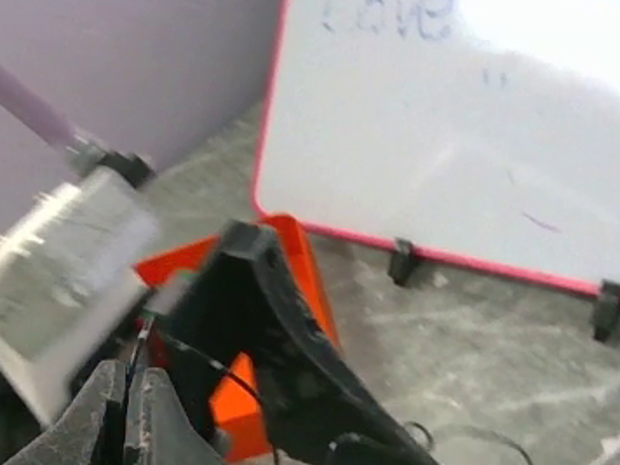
Q: Quick one: depth of the spot at x=469, y=53 (millimeters)? Roughly is fine.
A: 612
Q: Estimate depth: the spot at x=462, y=33. In millimeters, please. Roughly is fine.
A: 615
Q: What's the depth to the spot at x=74, y=103 (millimeters)? Roughly is fine.
A: 740
Q: From this vantage point, how far off is the spot at x=333, y=401 (millimeters)? Roughly is fine.
A: 279
Q: what depth is the spot at x=377, y=312 at
In millimeters, please. Roughly is fine.
A: 631
